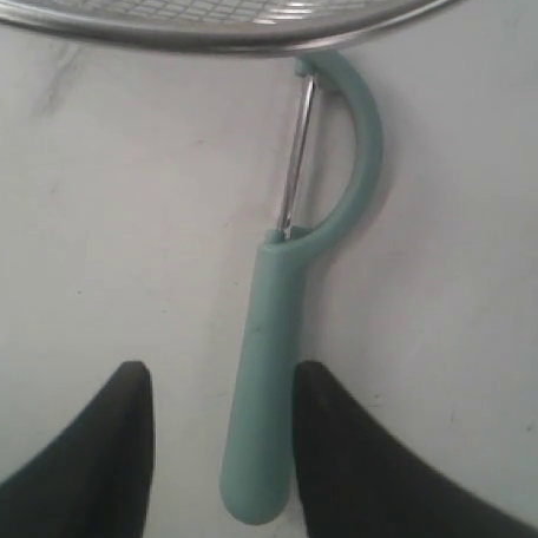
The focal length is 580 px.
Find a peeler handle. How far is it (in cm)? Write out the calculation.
Pixel: (257, 460)
Opposite edges: (250, 524), (284, 251)
Apparent size = √((284 - 250)² + (524 - 251)²) = 275 px
Physical size ≈ 9.6 cm
Depth = focal length · physical size / apparent size = 580 · 9.6 / 275 = 20.2 cm
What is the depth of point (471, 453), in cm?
20.8
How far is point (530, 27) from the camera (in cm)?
18.3
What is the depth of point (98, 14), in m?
0.133
